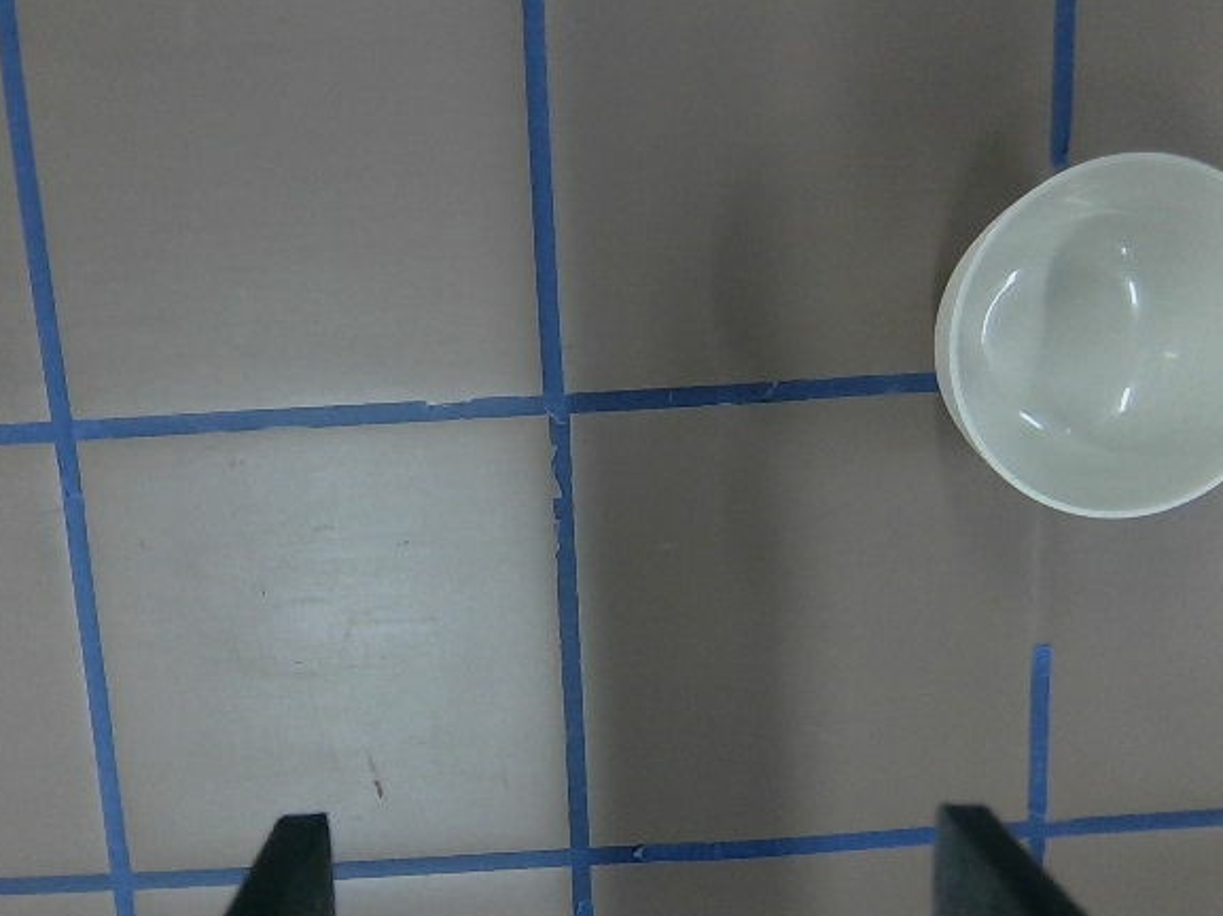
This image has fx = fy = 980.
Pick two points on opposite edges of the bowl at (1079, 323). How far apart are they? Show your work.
Physical size ≈ 14.2 cm
Edges: (1078, 166), (1078, 514)
Size in the image = 514 - 166 = 348 px
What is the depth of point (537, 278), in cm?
46.4
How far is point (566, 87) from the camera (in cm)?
45.0
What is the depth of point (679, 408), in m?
0.47
